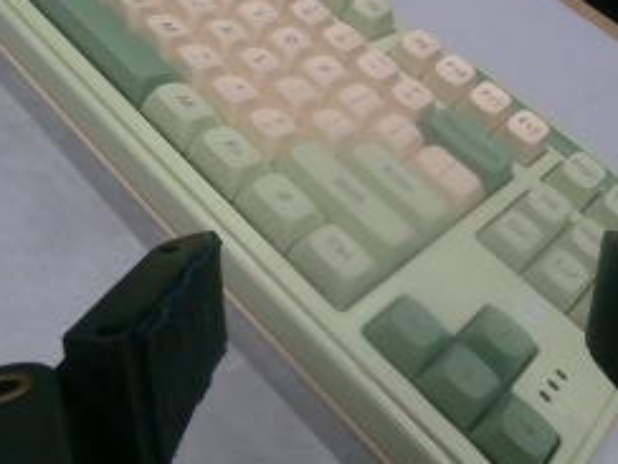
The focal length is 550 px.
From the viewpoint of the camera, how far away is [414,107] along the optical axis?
0.662 feet

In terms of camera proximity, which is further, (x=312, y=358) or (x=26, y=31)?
(x=26, y=31)

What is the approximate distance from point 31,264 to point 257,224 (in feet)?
0.21

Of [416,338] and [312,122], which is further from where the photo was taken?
[312,122]

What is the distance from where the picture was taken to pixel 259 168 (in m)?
0.17

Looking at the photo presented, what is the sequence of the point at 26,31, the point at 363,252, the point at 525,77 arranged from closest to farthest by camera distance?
the point at 363,252
the point at 26,31
the point at 525,77

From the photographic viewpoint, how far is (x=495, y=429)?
0.13 metres

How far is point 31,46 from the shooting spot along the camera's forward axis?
19.5 centimetres

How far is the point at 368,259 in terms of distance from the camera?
15.5cm

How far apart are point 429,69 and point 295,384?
0.14 meters

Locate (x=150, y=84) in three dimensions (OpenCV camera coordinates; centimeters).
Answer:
(-5.0, -4.7, 18.4)

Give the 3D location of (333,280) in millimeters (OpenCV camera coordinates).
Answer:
(7, 13, 151)

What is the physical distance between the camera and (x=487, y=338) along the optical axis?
146mm

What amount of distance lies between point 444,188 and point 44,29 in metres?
0.15

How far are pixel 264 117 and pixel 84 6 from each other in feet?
0.25

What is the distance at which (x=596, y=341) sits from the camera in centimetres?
9.0

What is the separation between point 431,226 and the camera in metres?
0.17

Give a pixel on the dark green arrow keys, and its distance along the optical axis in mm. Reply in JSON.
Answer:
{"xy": [467, 371], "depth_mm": 138}
